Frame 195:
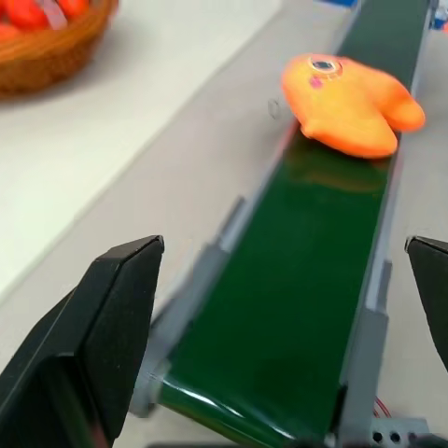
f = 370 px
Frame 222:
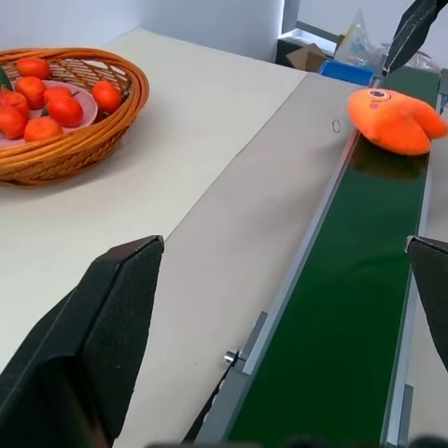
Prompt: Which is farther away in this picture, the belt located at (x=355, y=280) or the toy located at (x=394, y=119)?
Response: toy

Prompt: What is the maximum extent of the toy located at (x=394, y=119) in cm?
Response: 9.8

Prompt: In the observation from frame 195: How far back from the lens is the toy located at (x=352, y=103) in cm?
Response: 25.6

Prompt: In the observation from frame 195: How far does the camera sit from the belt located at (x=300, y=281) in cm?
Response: 19.2

